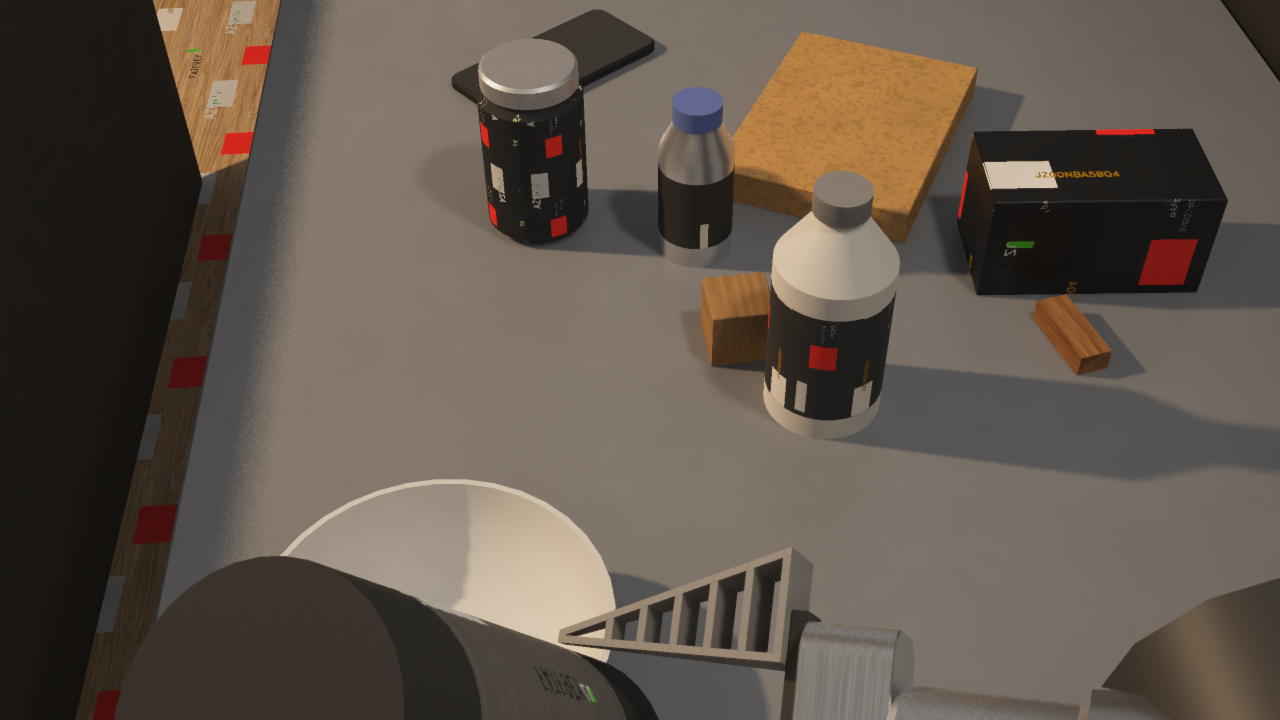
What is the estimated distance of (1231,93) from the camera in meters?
1.03

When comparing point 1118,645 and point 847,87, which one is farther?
point 847,87

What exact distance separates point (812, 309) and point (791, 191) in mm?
210

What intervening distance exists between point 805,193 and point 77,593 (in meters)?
0.87

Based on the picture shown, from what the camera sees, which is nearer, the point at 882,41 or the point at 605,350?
the point at 605,350

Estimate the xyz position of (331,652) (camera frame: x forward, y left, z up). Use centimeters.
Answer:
(32.3, 6.9, -6.6)

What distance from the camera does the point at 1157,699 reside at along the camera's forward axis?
1.260 feet

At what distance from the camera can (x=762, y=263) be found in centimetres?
90.3

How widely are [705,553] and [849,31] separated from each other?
0.52 metres

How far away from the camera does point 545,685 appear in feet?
1.30

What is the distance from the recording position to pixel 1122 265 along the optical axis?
2.828ft

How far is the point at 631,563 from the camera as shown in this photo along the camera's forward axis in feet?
2.40

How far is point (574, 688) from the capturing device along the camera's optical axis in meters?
0.42

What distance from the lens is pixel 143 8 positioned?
5.699 ft

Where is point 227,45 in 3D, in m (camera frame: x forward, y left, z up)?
(2.227, 0.640, 0.488)

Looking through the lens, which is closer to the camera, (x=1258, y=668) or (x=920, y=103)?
(x=1258, y=668)

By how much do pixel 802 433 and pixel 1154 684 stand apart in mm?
413
